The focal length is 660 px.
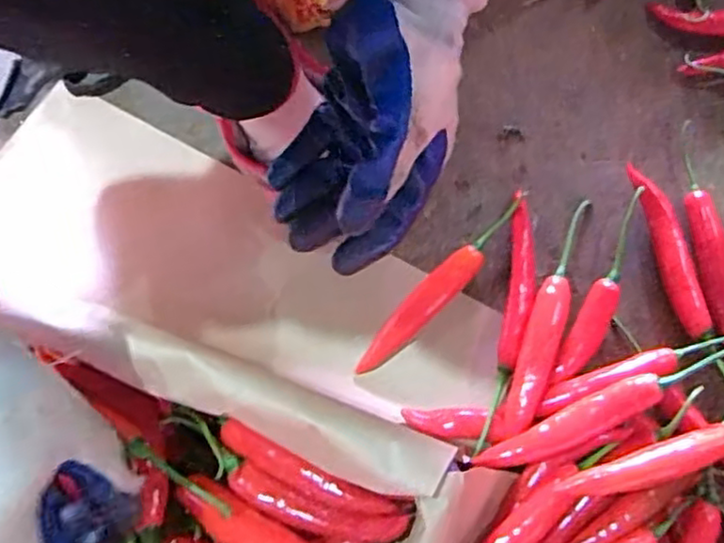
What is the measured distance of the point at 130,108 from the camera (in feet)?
1.903

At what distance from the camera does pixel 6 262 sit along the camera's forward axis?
560 mm

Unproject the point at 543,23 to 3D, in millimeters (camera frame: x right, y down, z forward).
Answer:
(149, -206, 506)

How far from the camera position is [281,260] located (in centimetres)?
53.7

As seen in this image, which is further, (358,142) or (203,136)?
(203,136)

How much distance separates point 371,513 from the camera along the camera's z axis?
0.405 m

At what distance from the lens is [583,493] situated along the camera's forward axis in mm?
427

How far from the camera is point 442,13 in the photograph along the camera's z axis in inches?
11.99

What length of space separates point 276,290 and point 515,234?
186 millimetres

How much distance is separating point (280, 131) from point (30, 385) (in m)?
0.223

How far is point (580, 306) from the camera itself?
1.528ft

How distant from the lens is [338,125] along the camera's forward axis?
0.379m

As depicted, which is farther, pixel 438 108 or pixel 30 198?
pixel 30 198

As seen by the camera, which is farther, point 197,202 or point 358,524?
point 197,202

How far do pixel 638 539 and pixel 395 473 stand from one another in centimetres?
18.0

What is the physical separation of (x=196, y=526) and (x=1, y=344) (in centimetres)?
16.7

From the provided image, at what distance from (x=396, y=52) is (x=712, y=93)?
30.4 centimetres

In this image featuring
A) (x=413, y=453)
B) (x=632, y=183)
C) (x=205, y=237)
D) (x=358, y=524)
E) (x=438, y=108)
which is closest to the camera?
(x=438, y=108)

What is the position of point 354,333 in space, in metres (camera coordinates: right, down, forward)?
(-0.001, 0.043, 0.514)

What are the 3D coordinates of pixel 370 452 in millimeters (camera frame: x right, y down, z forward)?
(9, 92, 365)

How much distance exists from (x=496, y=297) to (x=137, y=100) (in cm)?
33.7

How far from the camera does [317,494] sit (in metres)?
0.421

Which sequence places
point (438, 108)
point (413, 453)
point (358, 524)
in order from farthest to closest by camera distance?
point (358, 524), point (413, 453), point (438, 108)
